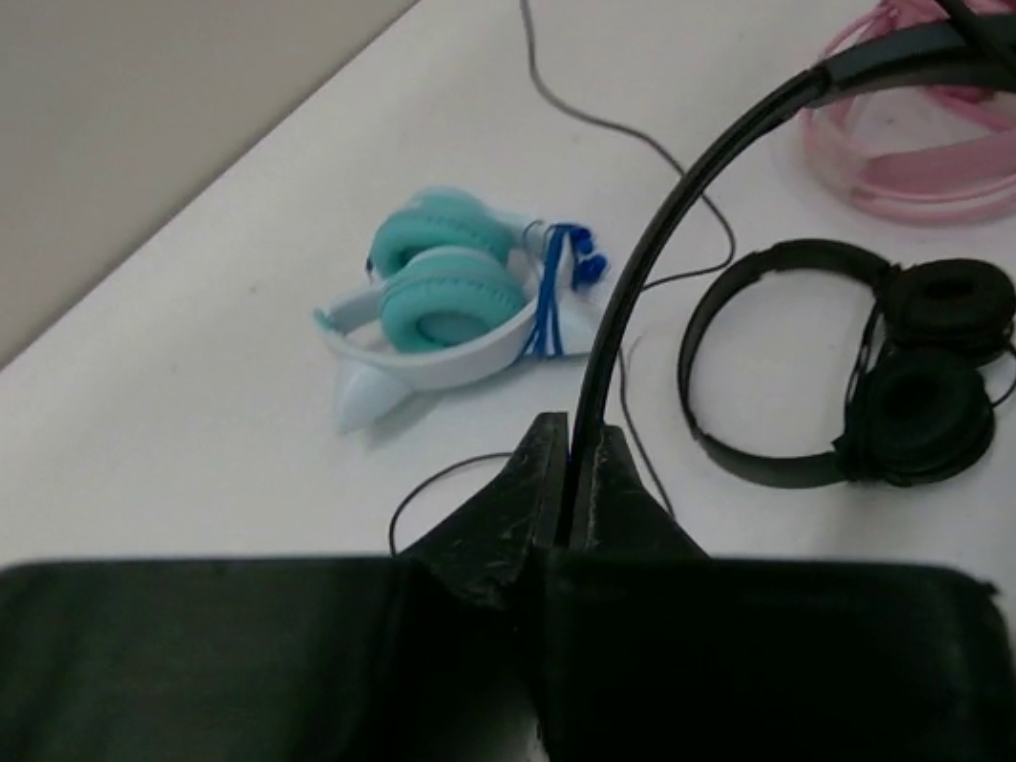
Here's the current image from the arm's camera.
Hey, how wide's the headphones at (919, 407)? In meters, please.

0.164 m.

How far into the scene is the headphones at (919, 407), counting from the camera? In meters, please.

0.368 m.

